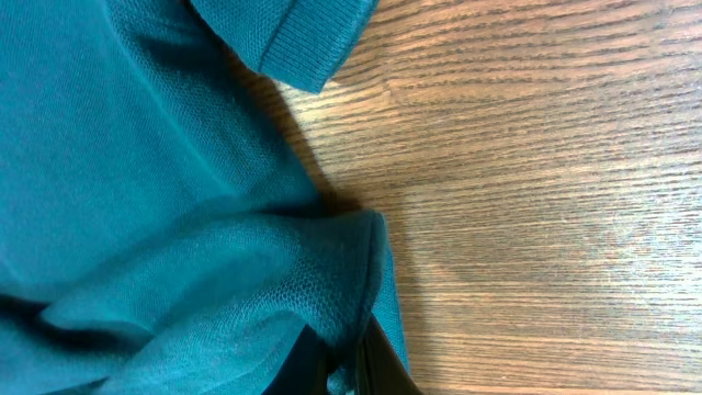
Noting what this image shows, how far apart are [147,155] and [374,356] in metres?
0.131

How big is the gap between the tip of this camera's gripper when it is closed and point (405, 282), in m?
0.054

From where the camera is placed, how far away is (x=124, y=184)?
0.159 meters

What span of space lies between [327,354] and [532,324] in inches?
3.94

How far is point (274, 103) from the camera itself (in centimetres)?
13.0

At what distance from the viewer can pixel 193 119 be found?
12.4 cm

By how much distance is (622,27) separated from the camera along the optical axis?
0.096 meters

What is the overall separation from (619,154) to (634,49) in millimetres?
30

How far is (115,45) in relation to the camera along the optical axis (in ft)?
0.433

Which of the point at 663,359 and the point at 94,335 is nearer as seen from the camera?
the point at 663,359

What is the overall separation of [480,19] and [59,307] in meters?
0.256

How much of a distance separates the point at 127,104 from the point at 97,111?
18mm

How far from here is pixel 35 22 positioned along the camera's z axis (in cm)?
13.6

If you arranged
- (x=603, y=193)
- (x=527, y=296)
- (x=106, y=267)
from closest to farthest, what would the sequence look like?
1. (x=603, y=193)
2. (x=527, y=296)
3. (x=106, y=267)

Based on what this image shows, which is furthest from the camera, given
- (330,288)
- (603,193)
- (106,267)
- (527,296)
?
(106,267)

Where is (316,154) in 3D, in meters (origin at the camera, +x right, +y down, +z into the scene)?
(-0.012, -0.016, 0.133)

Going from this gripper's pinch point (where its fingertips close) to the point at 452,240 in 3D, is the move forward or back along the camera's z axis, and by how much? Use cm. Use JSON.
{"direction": "forward", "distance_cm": 3.7}

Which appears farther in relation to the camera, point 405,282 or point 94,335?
point 94,335

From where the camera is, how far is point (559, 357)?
0.453 feet

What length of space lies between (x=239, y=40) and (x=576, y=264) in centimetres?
13.3

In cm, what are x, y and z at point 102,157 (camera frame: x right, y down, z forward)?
(-10.9, -1.7, 15.7)

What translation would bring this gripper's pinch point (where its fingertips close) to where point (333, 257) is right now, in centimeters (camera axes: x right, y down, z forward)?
(-0.4, -1.8, 0.5)

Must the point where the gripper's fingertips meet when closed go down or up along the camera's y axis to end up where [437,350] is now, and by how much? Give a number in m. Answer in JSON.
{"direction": "down", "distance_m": 0.031}

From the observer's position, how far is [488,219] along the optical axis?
0.125m

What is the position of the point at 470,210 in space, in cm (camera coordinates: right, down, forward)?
(4.3, 0.5, 12.6)

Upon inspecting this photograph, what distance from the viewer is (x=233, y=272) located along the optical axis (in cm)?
14.2

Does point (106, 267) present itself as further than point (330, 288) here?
Yes
